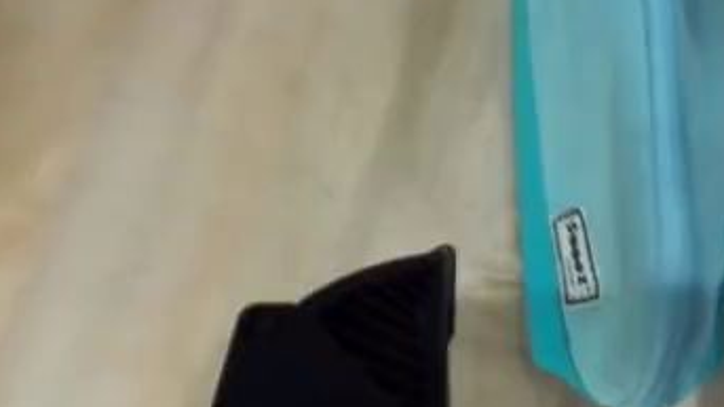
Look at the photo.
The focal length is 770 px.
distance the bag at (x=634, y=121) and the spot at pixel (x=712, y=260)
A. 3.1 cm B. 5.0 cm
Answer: B
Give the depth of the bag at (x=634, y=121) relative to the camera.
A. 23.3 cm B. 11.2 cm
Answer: A
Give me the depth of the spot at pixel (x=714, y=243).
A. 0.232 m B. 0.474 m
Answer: A
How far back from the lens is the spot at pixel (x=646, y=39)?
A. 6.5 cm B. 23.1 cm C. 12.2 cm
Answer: B
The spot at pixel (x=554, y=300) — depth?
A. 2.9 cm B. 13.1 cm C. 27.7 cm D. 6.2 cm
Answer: C
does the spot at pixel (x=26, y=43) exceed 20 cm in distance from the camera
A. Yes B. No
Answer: A
